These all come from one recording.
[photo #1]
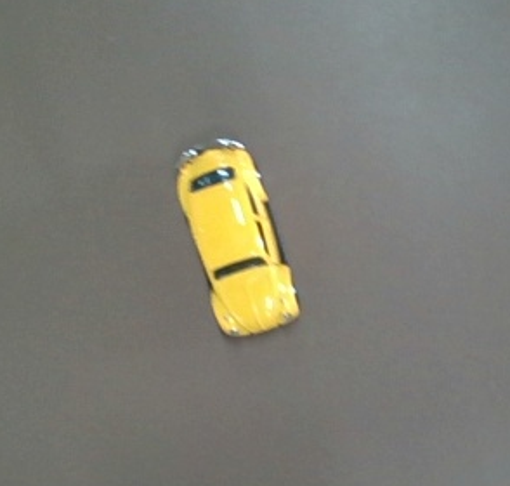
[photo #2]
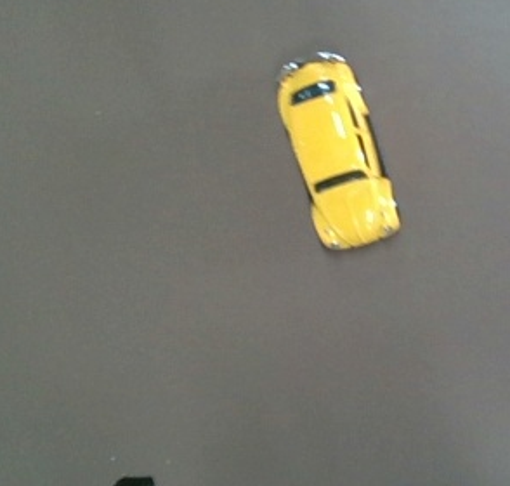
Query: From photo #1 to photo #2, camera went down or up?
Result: down
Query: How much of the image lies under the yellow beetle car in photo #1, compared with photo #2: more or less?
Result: less
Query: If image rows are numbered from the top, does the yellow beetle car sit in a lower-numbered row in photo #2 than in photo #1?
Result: yes
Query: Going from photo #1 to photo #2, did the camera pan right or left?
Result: left
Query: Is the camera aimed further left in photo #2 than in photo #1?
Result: yes
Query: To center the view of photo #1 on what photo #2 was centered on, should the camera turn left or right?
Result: left
